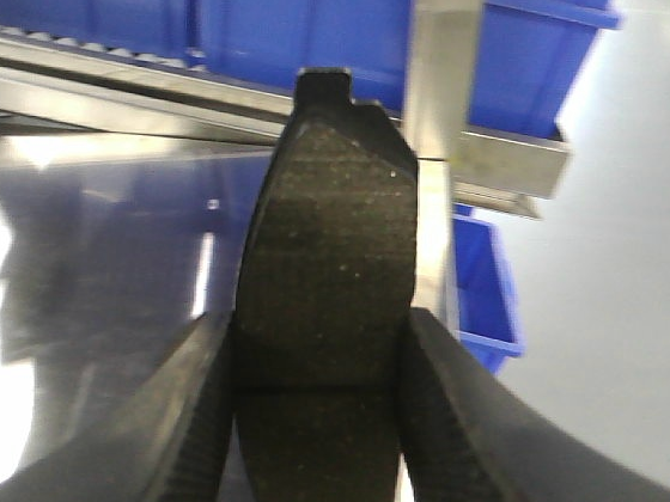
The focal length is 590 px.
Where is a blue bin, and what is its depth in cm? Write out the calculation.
Position in the image: (491, 332)
Opposite edges: (468, 217), (497, 369)
Size in pixels = √((497 − 468)² + (369 − 217)²) = 155 px
Real size ≈ 28.4 cm
Distance from the camera = focal length × real size ÷ size in pixels = 590 × 28.4 ÷ 155 = 108.1 cm
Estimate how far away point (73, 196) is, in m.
0.576
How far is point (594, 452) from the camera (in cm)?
7.3
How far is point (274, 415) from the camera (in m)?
0.116
